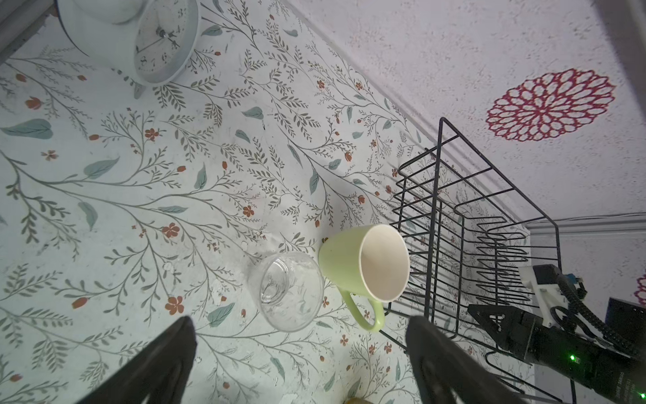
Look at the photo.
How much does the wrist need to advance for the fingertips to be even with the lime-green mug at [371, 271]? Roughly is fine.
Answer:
17 centimeters
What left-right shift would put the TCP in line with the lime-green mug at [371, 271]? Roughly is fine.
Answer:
Right by 9 centimeters
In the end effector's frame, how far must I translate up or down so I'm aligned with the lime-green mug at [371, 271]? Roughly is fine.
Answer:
Down by 13 centimeters
